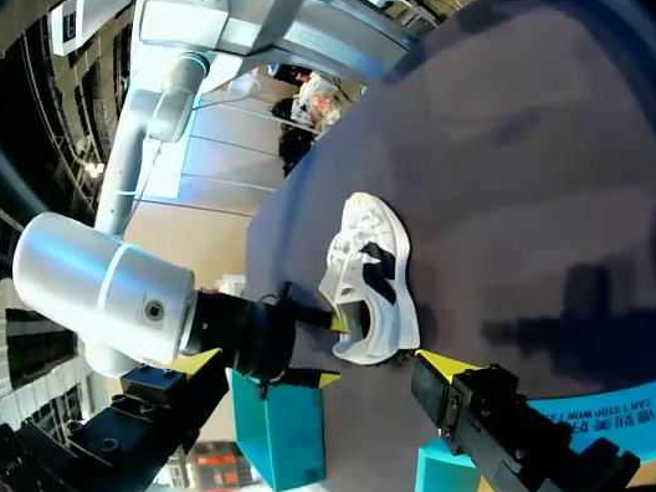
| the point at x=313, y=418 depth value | 52.2 centimetres |
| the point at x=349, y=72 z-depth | 78.9 centimetres |
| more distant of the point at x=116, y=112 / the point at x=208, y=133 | The point at x=116, y=112 |
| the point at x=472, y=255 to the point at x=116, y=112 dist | 562.3 centimetres |
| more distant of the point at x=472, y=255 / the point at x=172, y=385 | The point at x=472, y=255 |
